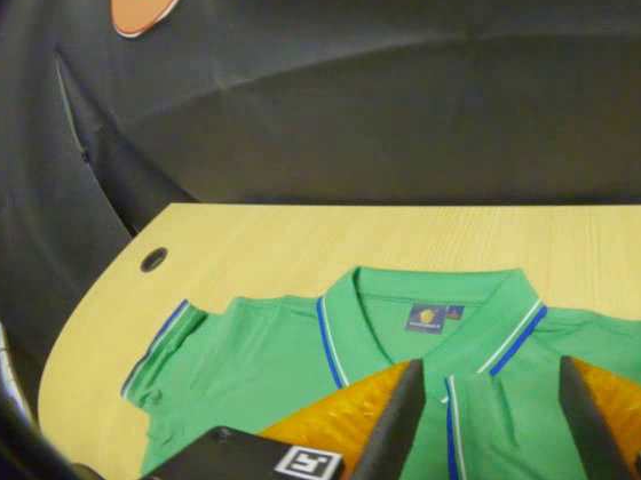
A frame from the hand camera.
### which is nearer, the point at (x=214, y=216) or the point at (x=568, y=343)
the point at (x=568, y=343)

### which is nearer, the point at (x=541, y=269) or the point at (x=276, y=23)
the point at (x=541, y=269)

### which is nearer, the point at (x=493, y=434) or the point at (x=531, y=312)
the point at (x=493, y=434)

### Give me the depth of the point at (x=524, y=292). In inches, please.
9.1 in

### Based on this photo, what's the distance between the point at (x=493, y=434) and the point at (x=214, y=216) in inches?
20.8 in

